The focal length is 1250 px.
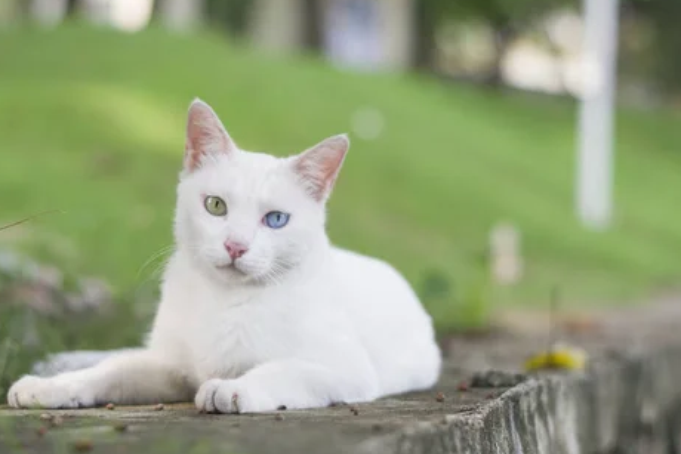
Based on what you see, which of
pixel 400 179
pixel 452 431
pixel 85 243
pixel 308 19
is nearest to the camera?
pixel 452 431

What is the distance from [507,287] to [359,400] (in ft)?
23.1

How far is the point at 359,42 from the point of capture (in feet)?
108

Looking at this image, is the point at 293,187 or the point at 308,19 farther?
the point at 308,19

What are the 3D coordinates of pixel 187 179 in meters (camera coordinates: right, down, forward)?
(-0.34, -0.10, 2.77)

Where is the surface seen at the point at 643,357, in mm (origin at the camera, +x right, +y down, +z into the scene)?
(1110, 477, 4611)

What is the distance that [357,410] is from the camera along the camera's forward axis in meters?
2.45

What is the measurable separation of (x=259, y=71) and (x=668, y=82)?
22.2 m

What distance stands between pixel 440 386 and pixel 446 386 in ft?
0.11

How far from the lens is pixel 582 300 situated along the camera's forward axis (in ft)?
30.7

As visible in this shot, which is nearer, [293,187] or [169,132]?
[293,187]

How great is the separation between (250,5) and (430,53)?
198 inches

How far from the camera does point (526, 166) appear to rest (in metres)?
17.9

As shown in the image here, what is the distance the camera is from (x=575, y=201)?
17102mm

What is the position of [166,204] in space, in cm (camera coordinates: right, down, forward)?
(-139, -18, 997)

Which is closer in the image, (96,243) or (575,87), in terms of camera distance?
(96,243)

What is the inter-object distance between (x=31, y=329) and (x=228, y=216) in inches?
64.7

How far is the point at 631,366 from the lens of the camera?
432 centimetres

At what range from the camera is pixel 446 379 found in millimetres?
3539

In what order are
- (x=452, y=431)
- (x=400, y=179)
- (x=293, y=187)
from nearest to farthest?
(x=452, y=431) < (x=293, y=187) < (x=400, y=179)

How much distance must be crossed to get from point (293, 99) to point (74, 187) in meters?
5.79

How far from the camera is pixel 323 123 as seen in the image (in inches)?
578

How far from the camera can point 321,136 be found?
46.6ft
